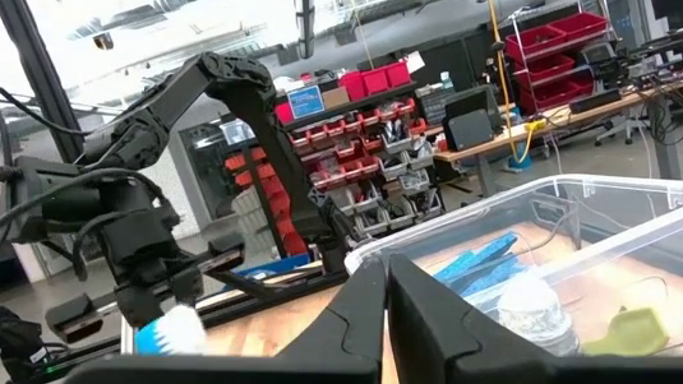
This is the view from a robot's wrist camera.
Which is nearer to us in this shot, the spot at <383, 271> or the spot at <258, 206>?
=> the spot at <383, 271>
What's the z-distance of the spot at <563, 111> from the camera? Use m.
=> approximately 2.42 meters
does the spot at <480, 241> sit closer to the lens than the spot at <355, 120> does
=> yes
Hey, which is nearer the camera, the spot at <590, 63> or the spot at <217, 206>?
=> the spot at <590, 63>
